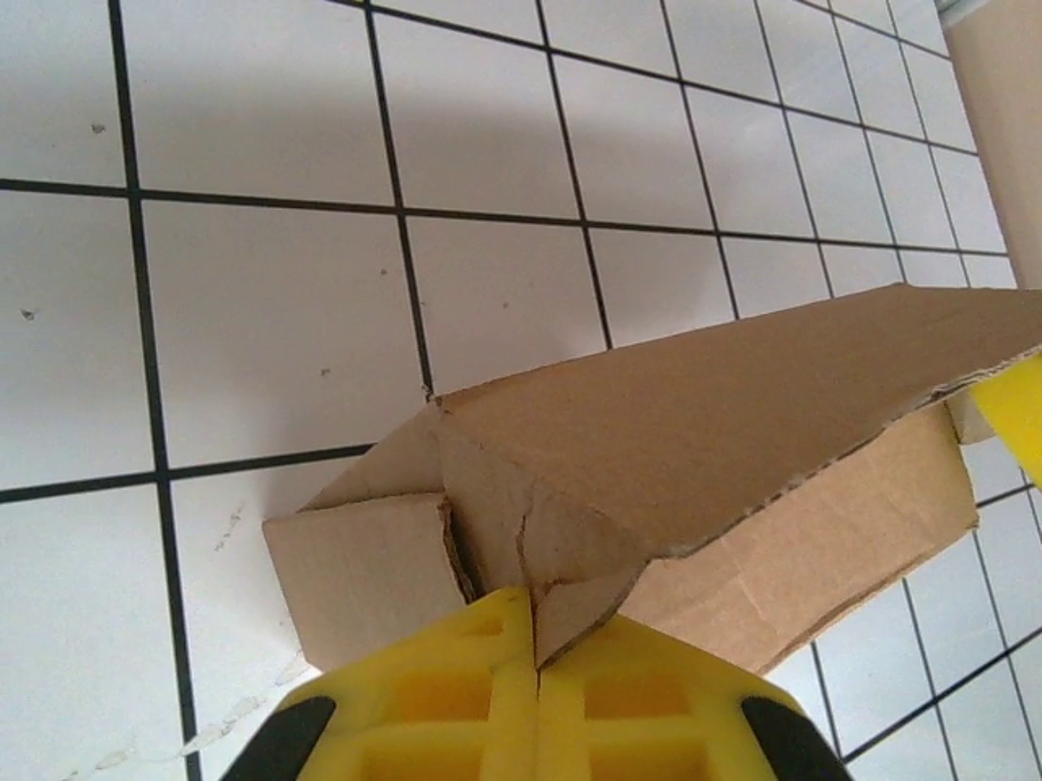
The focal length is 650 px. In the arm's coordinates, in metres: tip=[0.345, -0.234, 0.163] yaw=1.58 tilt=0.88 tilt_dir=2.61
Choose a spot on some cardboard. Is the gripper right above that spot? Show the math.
Cardboard: pixel (718, 456)
Spot straight below the gripper: (389, 607)
Offset right in the picture ≈ 0.014 m
Offset up in the picture ≈ 0.023 m
Picture right, in the arm's axes = (cos(yaw), sin(yaw)) = (cos(1.58), sin(1.58)) = (-0.009, 1.000)
Picture up, in the arm's axes = (-sin(yaw), cos(yaw)) = (-1.000, -0.009)
Move = offset right × picture right + offset up × picture up = 0.014 × (-0.009, 1.000) + 0.023 × (-1.000, -0.009) = (-0.023, 0.014) m
New position = tip + move = (0.345, -0.234) + (-0.023, 0.014) = (0.322, -0.220) m
Length of the move = √((-0.023)² + 0.014²) = 0.027 m
Lined up (within 0.02 m)? 0.027 ≥ 0.02, so no
